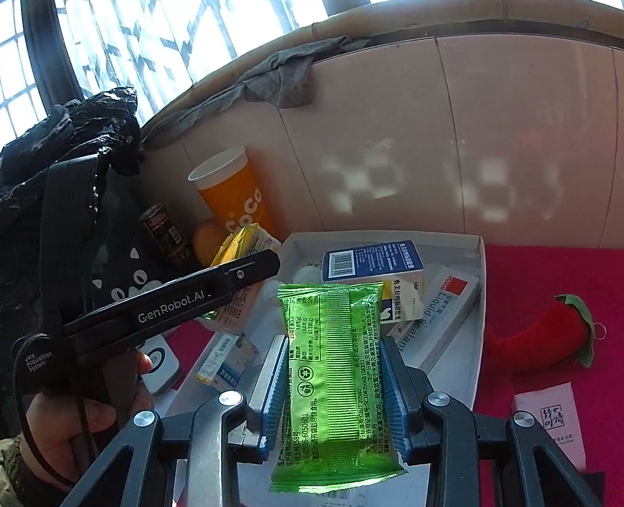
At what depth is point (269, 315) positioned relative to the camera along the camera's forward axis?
34.7 centimetres

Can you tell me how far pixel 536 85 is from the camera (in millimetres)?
185

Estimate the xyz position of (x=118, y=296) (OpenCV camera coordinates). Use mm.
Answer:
(-326, 65, 407)

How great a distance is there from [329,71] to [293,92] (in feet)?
0.149

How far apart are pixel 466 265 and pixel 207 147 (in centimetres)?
39.1

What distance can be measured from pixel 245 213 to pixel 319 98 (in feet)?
0.574

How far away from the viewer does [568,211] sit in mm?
239

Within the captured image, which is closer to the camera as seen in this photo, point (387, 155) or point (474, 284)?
point (474, 284)

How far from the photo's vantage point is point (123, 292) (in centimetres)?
41.2

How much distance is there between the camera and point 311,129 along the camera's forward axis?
0.330 metres

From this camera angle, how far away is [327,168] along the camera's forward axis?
0.357 meters

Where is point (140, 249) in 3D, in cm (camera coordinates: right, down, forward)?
(-27.8, -1.2, 41.5)

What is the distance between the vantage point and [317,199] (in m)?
0.394

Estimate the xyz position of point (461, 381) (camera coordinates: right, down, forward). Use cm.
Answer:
(12.2, 10.4, 20.1)

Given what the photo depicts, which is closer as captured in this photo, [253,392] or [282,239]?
[253,392]

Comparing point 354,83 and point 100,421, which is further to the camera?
point 354,83

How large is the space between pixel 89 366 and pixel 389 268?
20.5 centimetres

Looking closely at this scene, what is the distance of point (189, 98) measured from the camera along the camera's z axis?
15.09 inches

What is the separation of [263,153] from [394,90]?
0.193 meters

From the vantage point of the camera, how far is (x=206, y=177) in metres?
0.336

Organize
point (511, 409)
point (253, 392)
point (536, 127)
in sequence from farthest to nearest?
point (536, 127) → point (511, 409) → point (253, 392)

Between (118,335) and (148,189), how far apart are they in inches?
20.75

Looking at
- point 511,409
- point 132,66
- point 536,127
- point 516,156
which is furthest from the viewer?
point 132,66
